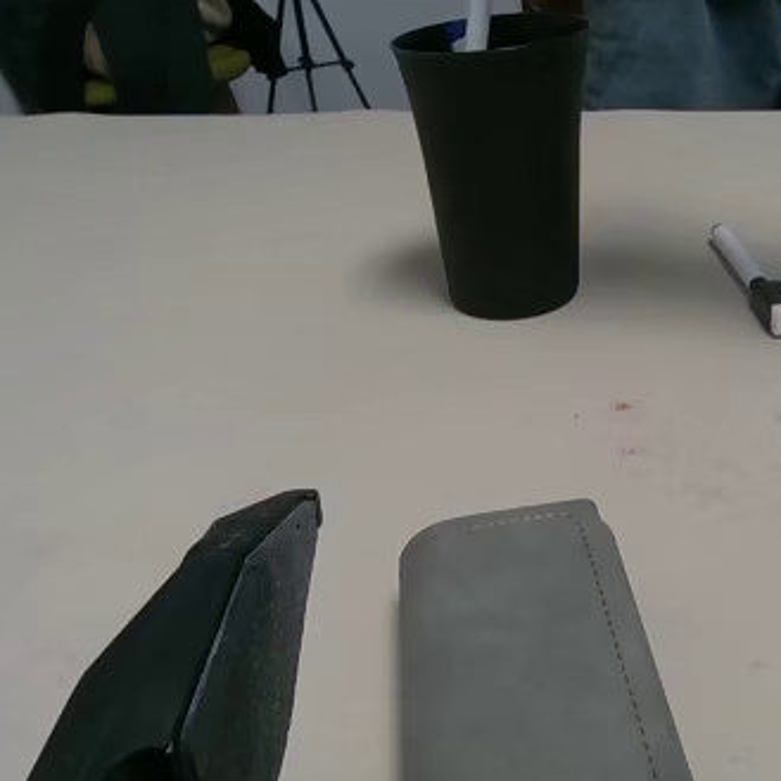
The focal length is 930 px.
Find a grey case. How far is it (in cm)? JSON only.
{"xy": [544, 765], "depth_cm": 18.1}
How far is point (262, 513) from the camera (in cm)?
10.7
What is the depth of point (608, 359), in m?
0.371
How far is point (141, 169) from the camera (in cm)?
68.5
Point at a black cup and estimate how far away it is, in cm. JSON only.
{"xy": [497, 112], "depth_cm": 35.3}
